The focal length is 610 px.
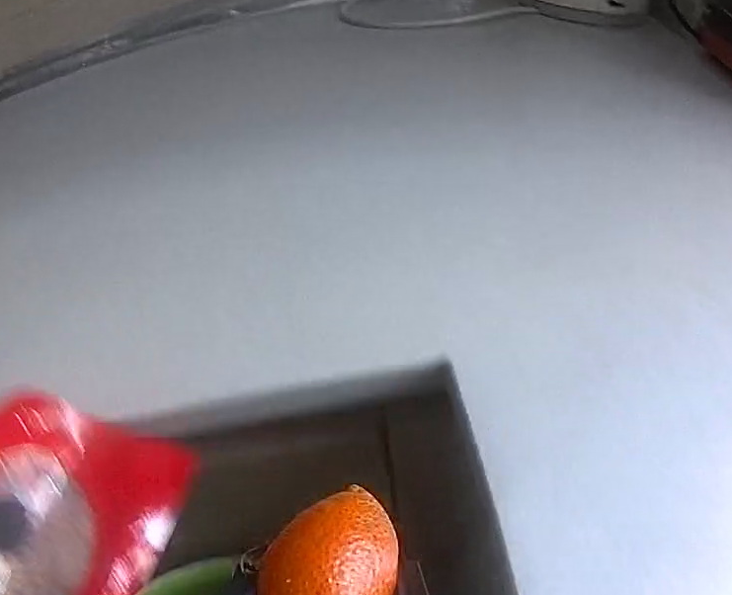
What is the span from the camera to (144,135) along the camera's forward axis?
1.504 ft

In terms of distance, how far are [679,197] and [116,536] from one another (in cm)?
34.0

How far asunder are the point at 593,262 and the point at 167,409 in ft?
0.696

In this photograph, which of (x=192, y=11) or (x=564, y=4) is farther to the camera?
(x=192, y=11)

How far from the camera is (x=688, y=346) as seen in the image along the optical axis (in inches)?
9.63

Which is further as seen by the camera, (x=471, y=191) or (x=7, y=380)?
(x=471, y=191)

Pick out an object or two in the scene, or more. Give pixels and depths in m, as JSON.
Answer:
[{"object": "white L-shaped counter", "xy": [427, 206], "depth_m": 0.333}, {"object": "red wrapper", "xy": [50, 560], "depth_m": 0.152}]

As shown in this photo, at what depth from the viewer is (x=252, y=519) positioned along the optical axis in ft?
1.097

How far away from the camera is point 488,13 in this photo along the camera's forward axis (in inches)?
22.97

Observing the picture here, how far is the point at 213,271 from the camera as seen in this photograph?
0.312 metres

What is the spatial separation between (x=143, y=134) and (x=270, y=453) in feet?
0.992

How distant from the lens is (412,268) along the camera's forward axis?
296 millimetres

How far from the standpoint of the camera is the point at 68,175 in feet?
1.418

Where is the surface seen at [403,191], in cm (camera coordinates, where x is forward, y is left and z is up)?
(34.7, -2.2, 6.2)

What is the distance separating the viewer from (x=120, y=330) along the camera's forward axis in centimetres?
28.8

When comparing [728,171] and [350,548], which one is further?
[728,171]

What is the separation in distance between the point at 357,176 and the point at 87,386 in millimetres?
196

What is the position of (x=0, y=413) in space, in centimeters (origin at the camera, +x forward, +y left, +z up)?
(17.6, 12.3, -3.4)
